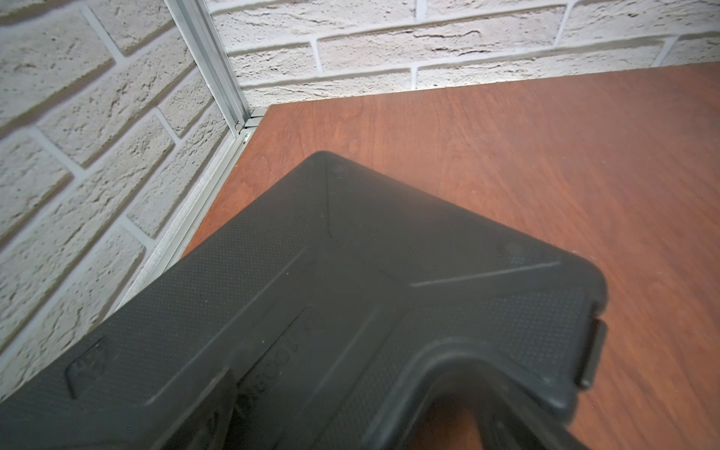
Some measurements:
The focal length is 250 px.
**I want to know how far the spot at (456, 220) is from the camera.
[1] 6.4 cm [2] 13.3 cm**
[2]

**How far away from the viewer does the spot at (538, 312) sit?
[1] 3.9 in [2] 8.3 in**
[1]

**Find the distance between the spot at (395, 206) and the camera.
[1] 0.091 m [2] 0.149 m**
[2]

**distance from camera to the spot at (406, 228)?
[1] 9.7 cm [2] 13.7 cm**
[2]

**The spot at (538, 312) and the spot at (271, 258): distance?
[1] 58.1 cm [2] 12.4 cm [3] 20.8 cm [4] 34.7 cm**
[2]

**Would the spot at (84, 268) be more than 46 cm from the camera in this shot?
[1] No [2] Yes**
[1]

